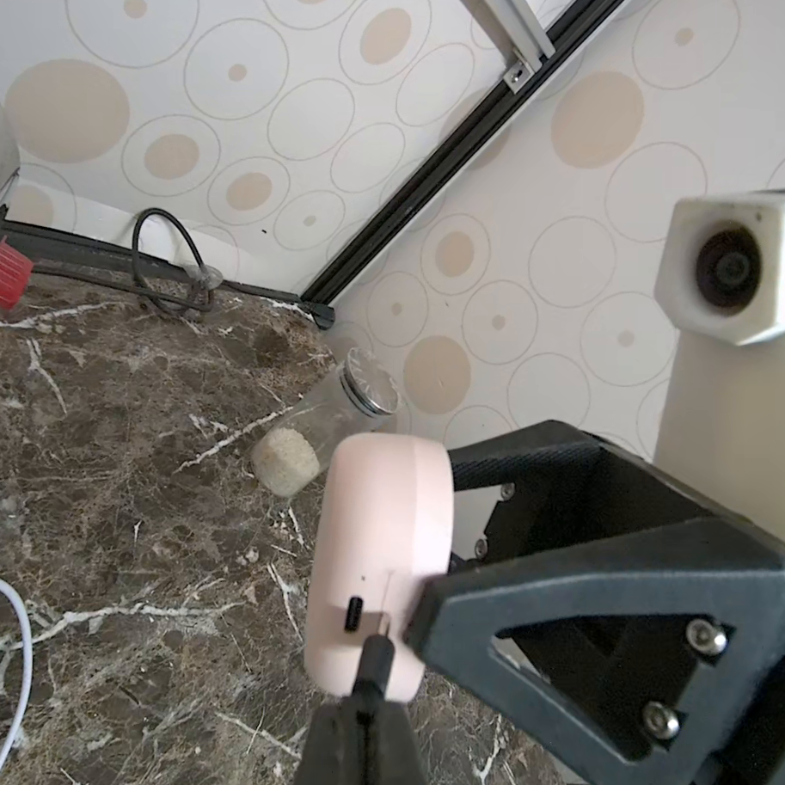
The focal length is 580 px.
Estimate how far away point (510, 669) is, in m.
0.122
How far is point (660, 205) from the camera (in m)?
0.665
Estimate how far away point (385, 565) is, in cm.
11.8
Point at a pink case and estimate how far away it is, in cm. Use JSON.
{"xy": [389, 494], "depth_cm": 12.1}
